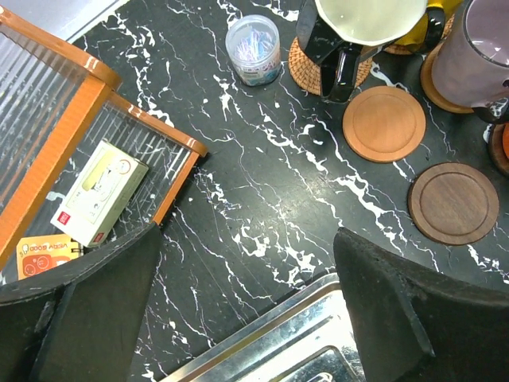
Operator: Which has the lower depth value, the yellow cup @ [425, 36] or the small box @ [112, 175]?
Robot: The yellow cup
Operator: 0.09 m: is the small box @ [112, 175] wider than that? Return a boolean.
Robot: False
Operator: how long the small box @ [112, 175] in real life
Answer in metres.
Robot: 0.110 m
Operator: Depth to the mauve cup @ [471, 65], please. Answer in metres.
Robot: 0.279 m
